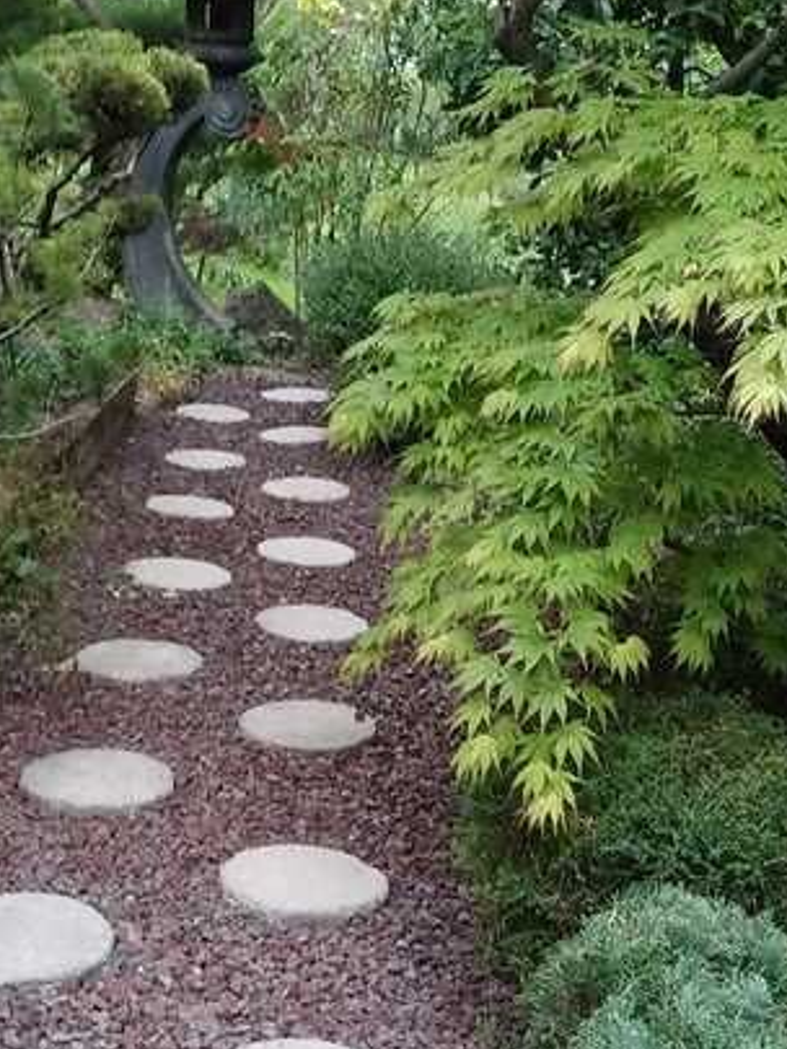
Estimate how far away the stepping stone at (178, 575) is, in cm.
458.2
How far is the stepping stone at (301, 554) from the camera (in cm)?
483.2
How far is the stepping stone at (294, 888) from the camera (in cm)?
300.0
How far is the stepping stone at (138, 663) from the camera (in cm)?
396.9
